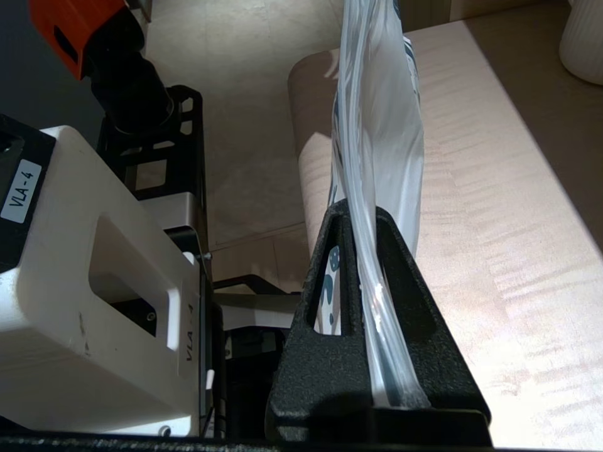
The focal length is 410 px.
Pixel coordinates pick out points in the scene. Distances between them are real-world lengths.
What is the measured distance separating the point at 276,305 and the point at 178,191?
417 mm

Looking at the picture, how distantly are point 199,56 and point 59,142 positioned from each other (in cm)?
184.0

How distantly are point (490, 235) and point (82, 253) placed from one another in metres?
0.284

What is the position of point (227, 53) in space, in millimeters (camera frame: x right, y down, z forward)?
(-338, -788, 1862)

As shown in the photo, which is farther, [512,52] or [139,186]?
[139,186]

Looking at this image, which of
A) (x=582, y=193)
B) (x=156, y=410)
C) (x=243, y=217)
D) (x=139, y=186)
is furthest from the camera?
(x=243, y=217)

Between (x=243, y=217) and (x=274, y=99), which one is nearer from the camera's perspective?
(x=243, y=217)

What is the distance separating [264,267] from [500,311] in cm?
97.4

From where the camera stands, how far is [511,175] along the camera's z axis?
12.79 inches

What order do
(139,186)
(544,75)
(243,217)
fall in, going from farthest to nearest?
(243,217)
(139,186)
(544,75)

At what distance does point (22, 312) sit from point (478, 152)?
0.340 metres

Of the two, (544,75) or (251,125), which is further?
(251,125)

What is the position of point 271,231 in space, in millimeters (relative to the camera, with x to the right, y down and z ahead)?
(-91, 18, 1272)

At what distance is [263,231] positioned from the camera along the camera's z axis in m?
1.282

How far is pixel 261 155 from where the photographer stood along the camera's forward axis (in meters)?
1.464

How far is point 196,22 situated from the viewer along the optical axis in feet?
6.849

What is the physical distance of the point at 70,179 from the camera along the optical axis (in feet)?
0.847

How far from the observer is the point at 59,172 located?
248mm

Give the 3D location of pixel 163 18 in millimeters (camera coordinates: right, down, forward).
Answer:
(-736, -1113, 2195)

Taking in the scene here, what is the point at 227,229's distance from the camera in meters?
1.324

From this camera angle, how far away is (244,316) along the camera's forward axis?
34.19 inches

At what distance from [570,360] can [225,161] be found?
1.366 m

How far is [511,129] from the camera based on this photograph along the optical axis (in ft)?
1.148
